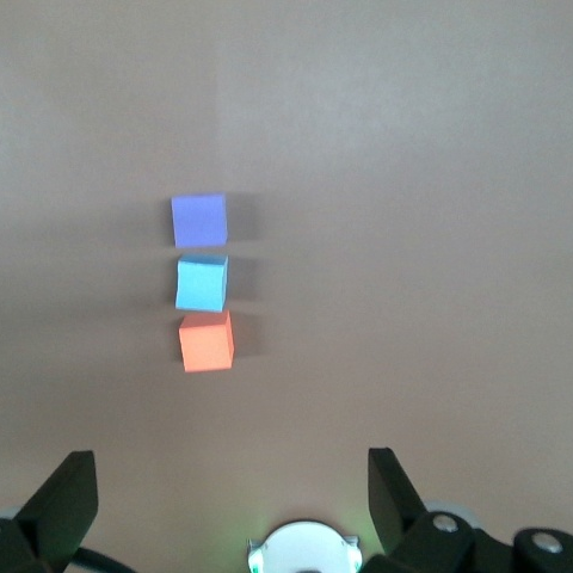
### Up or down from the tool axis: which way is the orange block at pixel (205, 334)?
down

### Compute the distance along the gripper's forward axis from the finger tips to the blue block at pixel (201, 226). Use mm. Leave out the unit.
412

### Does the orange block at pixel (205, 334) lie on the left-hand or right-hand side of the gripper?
left

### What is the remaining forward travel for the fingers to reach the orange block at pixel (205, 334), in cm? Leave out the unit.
43.4

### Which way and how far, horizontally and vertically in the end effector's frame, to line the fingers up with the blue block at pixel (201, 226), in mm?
left by 61; up by 88

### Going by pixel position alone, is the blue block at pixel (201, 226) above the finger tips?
yes

